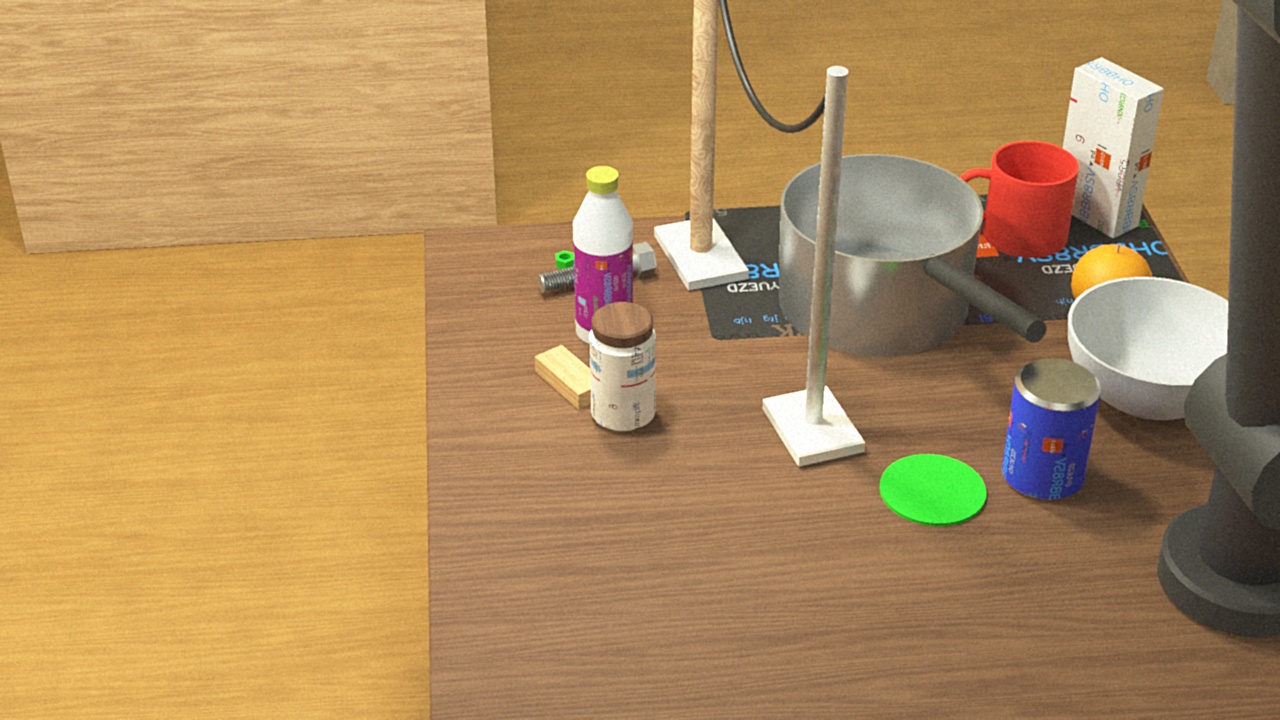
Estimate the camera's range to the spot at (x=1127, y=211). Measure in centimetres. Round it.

Roughly 203 cm from the viewpoint.

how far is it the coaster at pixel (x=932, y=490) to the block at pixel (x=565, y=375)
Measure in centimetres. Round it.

~37 cm

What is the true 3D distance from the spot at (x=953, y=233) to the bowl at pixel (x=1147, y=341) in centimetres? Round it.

Around 23 cm.

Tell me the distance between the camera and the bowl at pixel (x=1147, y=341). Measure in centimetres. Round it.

Depth: 186 cm.

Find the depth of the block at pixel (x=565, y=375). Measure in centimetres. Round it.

I'd estimate 182 cm.

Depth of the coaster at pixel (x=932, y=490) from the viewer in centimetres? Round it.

Roughly 171 cm from the viewpoint.

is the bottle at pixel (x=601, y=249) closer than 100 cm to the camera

Nope

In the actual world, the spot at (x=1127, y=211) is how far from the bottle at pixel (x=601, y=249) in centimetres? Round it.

It comes to 60 cm.

